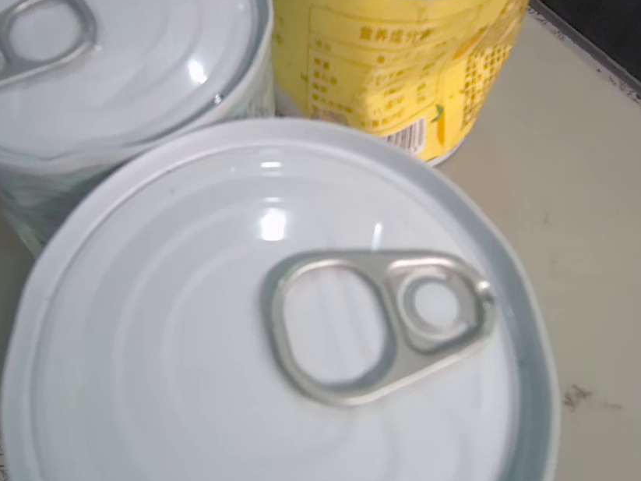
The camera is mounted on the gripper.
How far are the spot at column 488, row 299 and the spot at column 266, row 258 from each other (centimeters)? Number only.
3

By what amount is the spot at column 343, row 194 deeper than the spot at column 267, row 465 (centimeters)? Number only.
2

Of the spot at column 488, row 299 and the spot at column 345, row 46, which sits deeper in the scene?
spot at column 345, row 46

